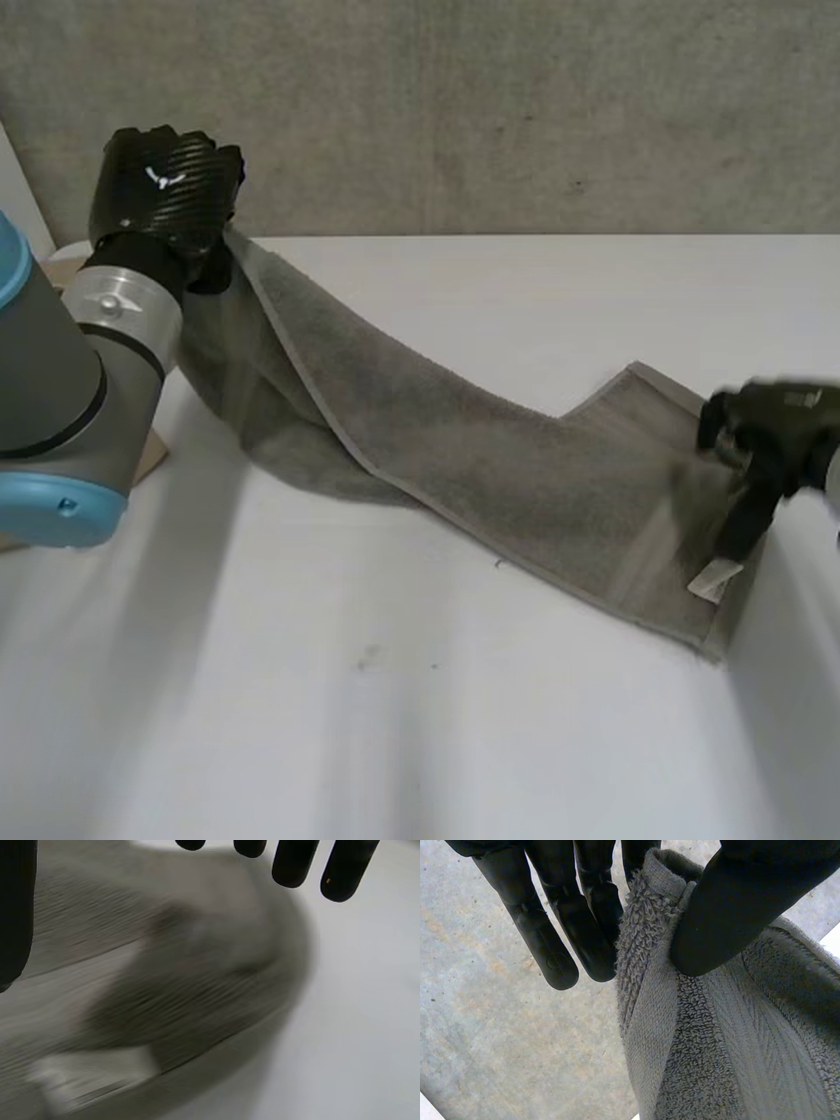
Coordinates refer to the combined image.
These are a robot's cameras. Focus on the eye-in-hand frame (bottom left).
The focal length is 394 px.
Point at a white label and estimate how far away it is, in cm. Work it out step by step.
Position in the image: (89, 1077)
Edge pixels: (41, 1090), (153, 1051)
Size in pixels = sqrt((153 - 41)^2 + (1090 - 1051)^2) = 119 px
Real size ≈ 5.8 cm
Depth = focal length * real size / size in pixels = 394 * 5.8 / 119 = 19.2 cm
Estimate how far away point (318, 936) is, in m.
0.332
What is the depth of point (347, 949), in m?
0.330
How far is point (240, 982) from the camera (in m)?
0.267
